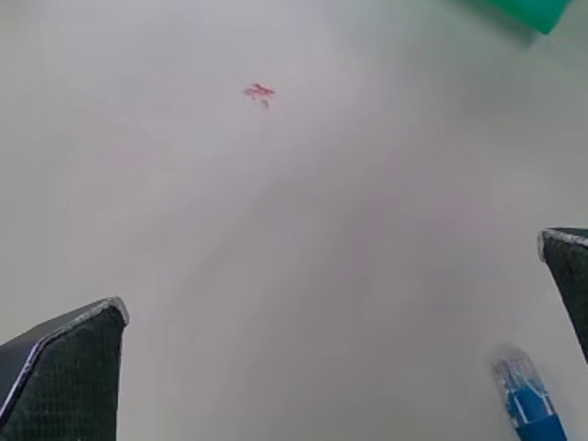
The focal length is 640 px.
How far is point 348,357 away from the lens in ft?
0.646

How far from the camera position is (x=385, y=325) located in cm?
20.2

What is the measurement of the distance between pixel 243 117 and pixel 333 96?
36 mm

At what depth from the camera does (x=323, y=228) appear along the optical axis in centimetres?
22.1

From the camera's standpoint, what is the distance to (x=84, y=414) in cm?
8.1

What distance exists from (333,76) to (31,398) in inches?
8.05

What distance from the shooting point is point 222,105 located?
0.248 m

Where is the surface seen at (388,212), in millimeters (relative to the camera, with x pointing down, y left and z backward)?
(-3, -33, -223)

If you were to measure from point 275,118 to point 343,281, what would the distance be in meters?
0.072

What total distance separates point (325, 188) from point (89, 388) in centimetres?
15.4

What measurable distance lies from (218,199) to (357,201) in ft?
0.161

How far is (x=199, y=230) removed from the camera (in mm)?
221

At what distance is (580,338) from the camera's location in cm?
9.1

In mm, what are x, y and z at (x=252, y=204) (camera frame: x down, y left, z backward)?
(-6, 15, -226)

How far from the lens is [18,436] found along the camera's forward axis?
6.6 centimetres

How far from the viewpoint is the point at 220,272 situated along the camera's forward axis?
0.212 meters

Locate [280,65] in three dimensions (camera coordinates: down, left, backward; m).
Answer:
(-0.062, 0.006, -0.257)

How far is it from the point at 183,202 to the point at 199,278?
0.102 ft
